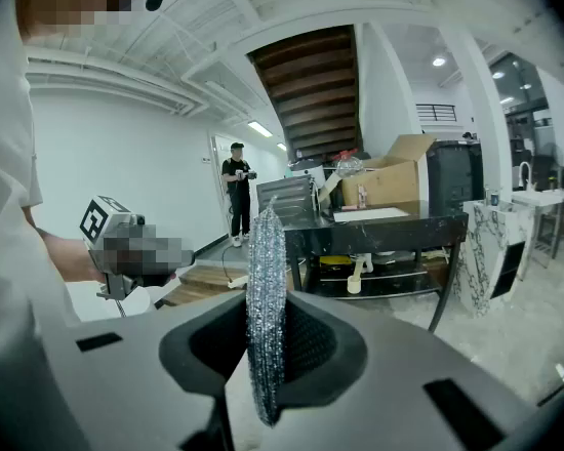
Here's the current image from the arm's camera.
How much distance separates the camera from the point located at (267,301) in m? about 0.09 metres
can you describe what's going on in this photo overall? it's a wide view of a bright room with white walls, a dark table with stuff piled on it, and the underside of some stairs behind. the gripper is in front with a sparkly silvery strip between its dark fingertips. someone in white is close by on the left, and another person in dark clothes stands farther back.
Estimate the true distance between the point located at (267,301) and pixel (155,127). (Unit: m) about 2.52 metres
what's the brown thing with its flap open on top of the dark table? that's a cardboard box.
Depth of pixel (206,167) from the viewer in m? about 2.39 metres
